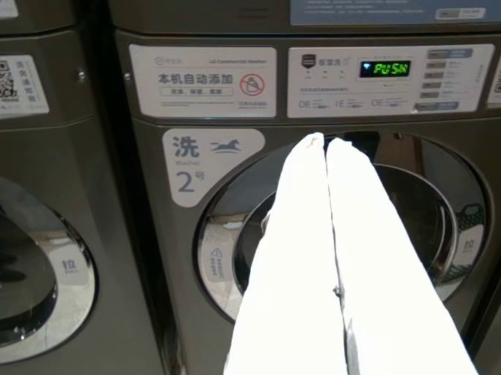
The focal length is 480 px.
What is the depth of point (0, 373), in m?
1.029
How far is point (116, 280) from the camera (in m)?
0.907
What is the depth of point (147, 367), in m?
1.100
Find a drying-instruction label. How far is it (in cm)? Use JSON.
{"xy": [197, 83], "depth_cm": 64.3}
